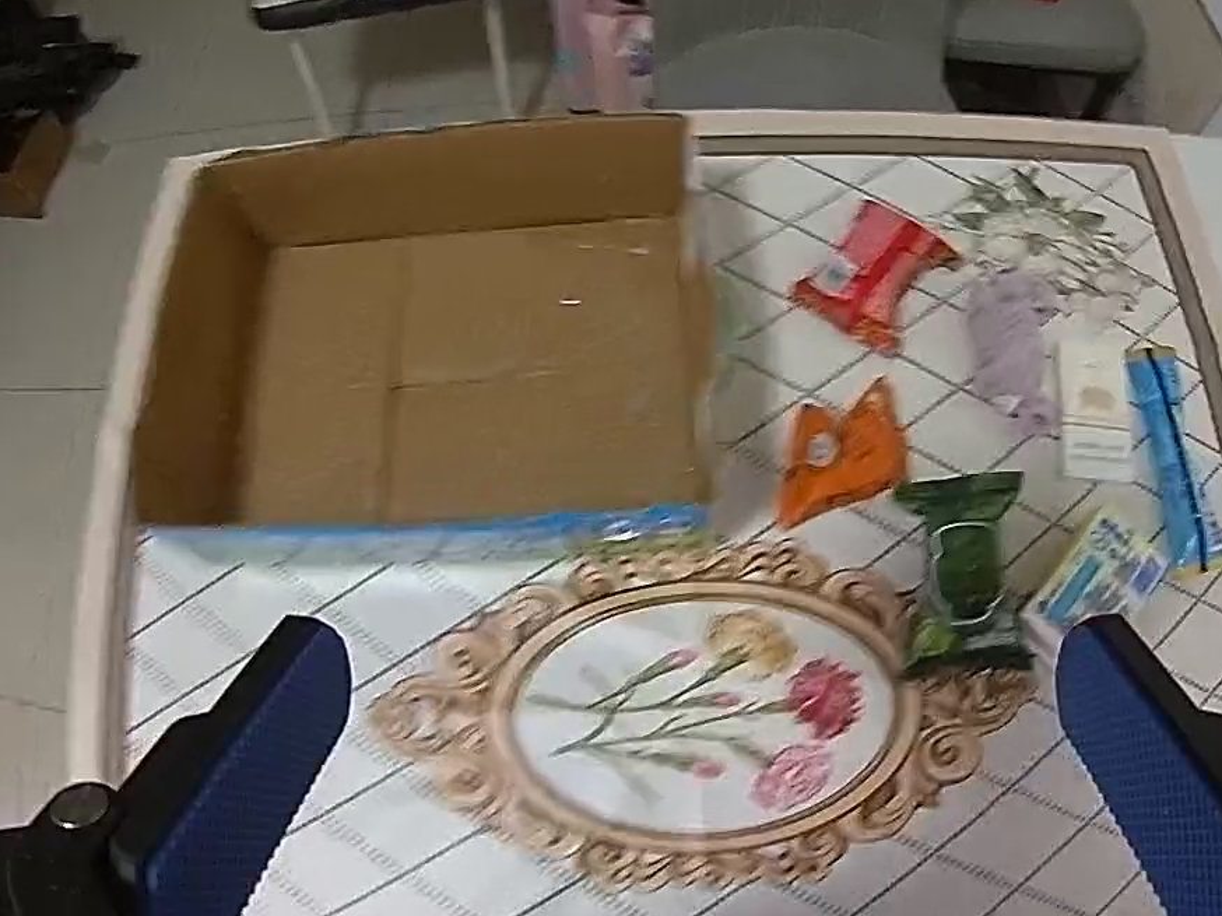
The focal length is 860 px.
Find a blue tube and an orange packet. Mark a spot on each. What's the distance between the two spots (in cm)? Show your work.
Blue tube: pixel (1177, 467), depth ≈ 55.9 cm
Orange packet: pixel (842, 453), depth ≈ 55.3 cm
Difference in the image plane ≈ 25.9 cm
Depth difference = 55.9 − 55.3 = 0.6 cm
Distance = √(difference in the image plane² + depth difference²) = √(25.9² + 0.6²) = 25.9 cm
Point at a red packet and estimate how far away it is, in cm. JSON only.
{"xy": [870, 272], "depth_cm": 60.5}
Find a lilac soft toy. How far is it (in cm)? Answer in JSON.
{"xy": [1017, 348], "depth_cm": 59.5}
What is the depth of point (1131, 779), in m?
0.088
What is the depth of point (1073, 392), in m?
0.584
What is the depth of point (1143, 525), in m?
0.546
